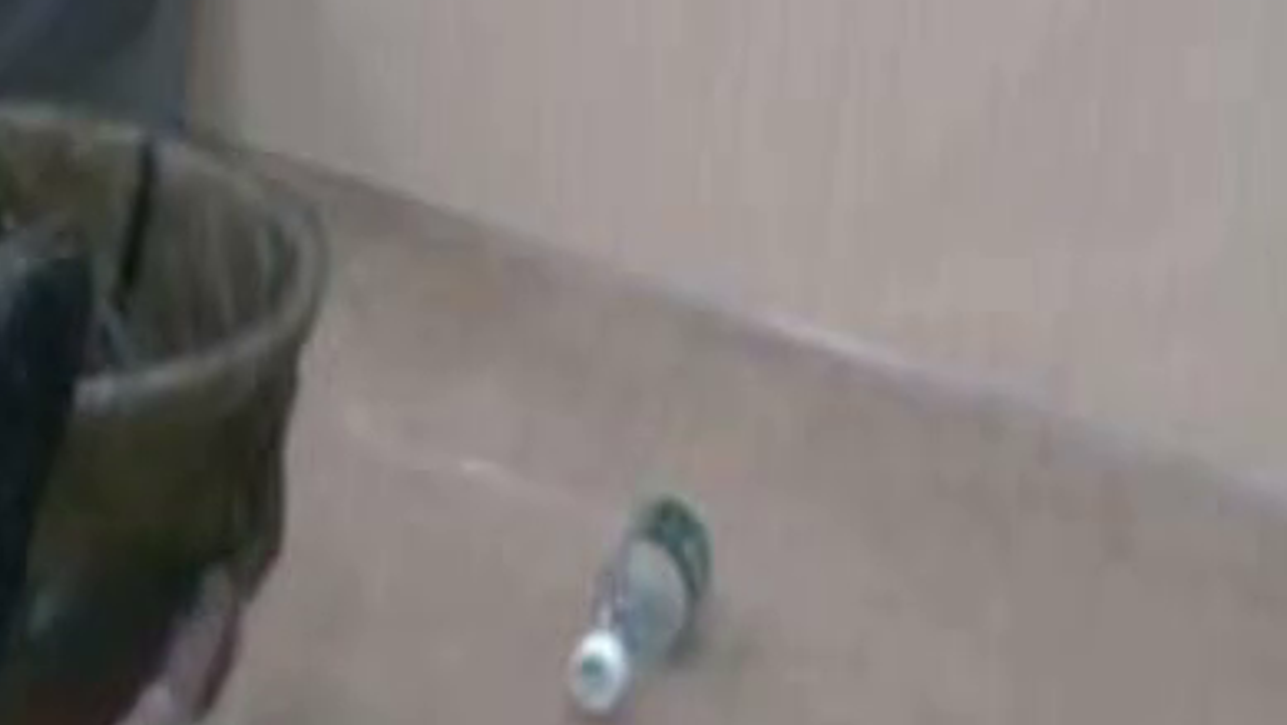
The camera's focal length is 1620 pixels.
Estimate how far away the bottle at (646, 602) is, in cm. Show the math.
Physical span: about 13.8 cm
Opposite edges: (603, 718), (683, 504)
Apparent span = sqrt((683 - 603)^2 + (718 - 504)^2) = 228 px
Depth = focal length * physical span / apparent span = 1620 * 13.8 / 228 = 98.1 cm
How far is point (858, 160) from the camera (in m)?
1.565
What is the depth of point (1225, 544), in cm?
137.7
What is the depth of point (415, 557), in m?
1.090
